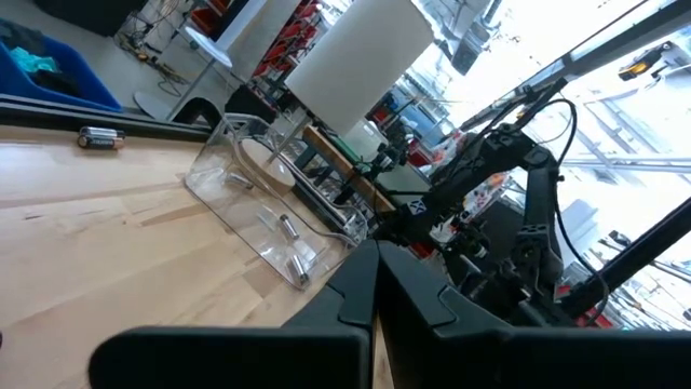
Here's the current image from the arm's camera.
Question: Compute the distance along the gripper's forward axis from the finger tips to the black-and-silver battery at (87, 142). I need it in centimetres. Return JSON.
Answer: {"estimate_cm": 27}

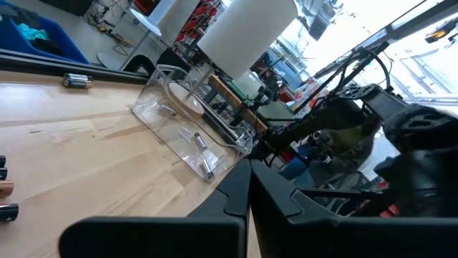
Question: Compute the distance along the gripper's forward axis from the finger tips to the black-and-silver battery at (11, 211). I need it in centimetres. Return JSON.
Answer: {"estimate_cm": 6}

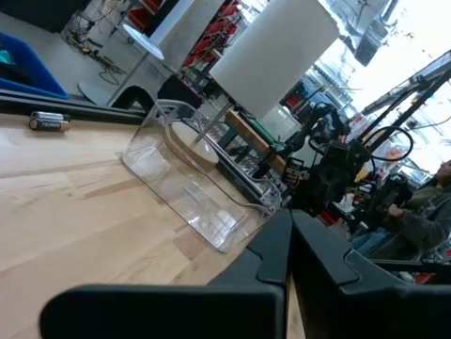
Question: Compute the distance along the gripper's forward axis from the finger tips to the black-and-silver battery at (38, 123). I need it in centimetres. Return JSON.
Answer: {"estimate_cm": 27}

